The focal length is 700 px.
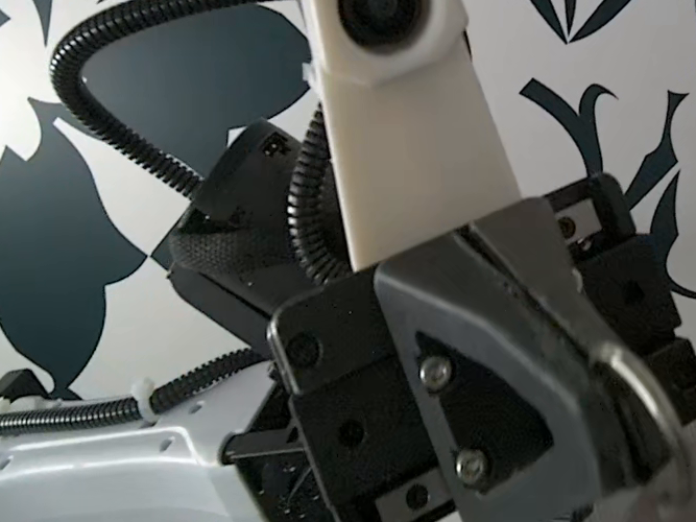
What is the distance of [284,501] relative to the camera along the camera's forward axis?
310 millimetres

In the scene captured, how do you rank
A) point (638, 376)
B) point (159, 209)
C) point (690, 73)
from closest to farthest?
1. point (638, 376)
2. point (690, 73)
3. point (159, 209)

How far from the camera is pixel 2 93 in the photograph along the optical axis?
2.418 ft

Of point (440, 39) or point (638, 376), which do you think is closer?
point (638, 376)

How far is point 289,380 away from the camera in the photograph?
172 mm

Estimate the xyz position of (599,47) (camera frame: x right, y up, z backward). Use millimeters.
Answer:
(244, 196, -636)

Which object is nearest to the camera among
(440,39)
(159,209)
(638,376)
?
(638,376)

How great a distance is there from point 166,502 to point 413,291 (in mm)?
241

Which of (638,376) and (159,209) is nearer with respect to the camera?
(638,376)

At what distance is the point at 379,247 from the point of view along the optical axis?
18.7 centimetres

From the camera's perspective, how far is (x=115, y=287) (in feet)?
2.583

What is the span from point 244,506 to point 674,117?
0.539m

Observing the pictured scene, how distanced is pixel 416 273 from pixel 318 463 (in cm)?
5.1

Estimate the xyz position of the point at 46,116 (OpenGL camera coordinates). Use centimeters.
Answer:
(-26.7, 13.2, -73.8)

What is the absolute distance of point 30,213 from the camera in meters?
0.772

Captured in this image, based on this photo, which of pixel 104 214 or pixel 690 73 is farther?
pixel 104 214

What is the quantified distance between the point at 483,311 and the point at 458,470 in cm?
4.1

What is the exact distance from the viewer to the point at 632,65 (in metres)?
0.636

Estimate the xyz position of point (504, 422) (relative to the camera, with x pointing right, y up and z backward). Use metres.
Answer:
(0.035, -0.033, -0.152)

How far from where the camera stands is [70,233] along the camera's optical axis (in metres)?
0.774

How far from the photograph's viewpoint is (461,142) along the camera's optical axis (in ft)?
0.586

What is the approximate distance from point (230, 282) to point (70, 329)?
601mm

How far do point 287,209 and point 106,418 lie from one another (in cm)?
20.1
